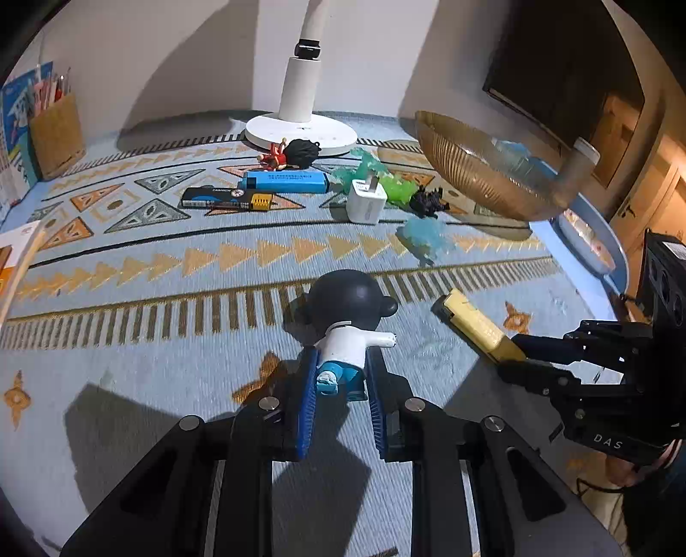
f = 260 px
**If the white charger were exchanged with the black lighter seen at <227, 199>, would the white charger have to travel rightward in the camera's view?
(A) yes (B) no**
B

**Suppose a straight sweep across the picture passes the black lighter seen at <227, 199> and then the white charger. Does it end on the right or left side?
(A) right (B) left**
A

